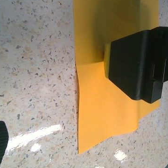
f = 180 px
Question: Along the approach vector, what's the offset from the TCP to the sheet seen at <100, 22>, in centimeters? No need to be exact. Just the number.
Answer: 13

